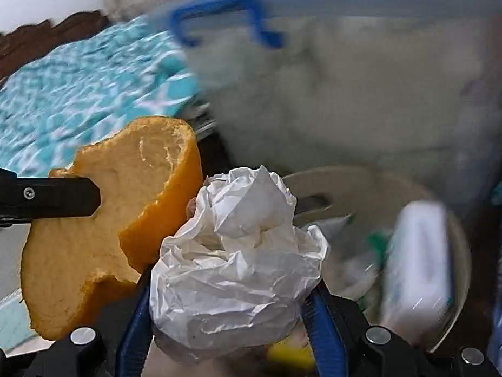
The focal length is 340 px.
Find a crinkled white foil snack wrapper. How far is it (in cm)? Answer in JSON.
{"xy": [233, 277], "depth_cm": 9.5}
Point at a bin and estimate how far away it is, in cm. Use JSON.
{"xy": [390, 66], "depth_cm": 21.0}
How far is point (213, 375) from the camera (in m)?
0.171
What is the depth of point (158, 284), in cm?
9.7
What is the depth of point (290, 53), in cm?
27.7
